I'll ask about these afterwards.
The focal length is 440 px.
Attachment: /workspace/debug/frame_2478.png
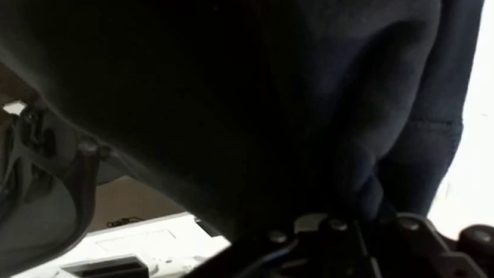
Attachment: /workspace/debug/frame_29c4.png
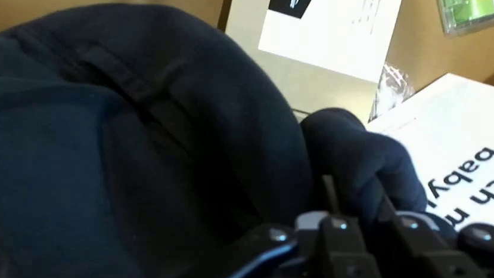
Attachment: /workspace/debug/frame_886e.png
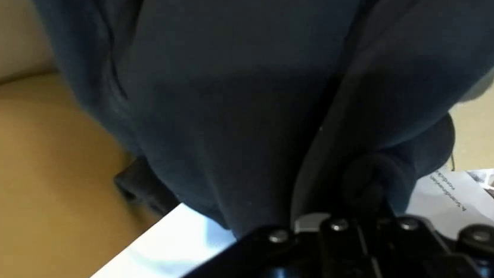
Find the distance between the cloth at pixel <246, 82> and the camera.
0.16 metres
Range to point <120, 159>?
0.32 metres
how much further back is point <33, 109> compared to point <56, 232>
0.05 metres
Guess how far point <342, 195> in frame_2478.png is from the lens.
0.14 metres
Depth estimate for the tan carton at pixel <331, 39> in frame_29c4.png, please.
0.44 metres
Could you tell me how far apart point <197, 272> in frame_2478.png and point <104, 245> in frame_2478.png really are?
1.88 metres
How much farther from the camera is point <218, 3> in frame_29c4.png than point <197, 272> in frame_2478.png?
0.36 metres
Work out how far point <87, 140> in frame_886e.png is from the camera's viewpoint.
0.33 metres
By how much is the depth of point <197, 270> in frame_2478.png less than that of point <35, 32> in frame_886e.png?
0.23 metres
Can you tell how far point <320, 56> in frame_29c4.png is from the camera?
0.44 metres
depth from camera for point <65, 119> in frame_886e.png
0.33 metres
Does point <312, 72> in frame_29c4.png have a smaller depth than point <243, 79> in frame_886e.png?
nope
